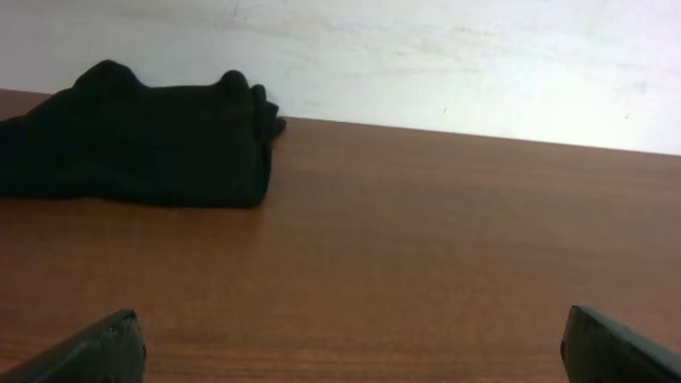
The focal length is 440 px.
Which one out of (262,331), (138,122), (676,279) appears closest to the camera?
(262,331)

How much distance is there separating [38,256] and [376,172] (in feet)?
1.090

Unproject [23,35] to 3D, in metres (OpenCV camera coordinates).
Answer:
(-0.426, -0.210, 0.591)

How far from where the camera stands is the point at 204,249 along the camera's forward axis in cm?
37.4

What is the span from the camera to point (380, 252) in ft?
1.284

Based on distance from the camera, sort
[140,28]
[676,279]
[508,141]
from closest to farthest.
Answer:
1. [676,279]
2. [140,28]
3. [508,141]

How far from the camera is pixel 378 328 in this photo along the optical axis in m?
0.317

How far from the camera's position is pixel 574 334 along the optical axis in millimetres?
90

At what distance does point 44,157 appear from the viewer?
0.426 metres

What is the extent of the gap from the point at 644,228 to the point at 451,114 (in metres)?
0.281

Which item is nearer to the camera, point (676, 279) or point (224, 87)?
point (676, 279)

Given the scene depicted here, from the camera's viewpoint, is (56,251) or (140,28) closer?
(56,251)

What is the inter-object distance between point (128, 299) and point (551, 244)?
0.378 meters

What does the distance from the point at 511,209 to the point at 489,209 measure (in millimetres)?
26

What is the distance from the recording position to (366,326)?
0.318 meters

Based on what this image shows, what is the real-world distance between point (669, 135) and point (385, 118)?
429 millimetres

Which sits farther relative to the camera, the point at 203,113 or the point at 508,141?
the point at 508,141

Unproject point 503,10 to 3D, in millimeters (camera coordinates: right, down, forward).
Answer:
(210, -234, 543)

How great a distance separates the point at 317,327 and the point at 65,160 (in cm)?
30.3

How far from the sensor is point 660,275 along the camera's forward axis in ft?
1.298

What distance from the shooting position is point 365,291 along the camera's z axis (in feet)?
1.144

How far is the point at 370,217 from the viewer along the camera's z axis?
43.5cm

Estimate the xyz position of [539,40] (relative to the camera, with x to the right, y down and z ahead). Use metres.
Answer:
(0.266, -0.201, 0.561)
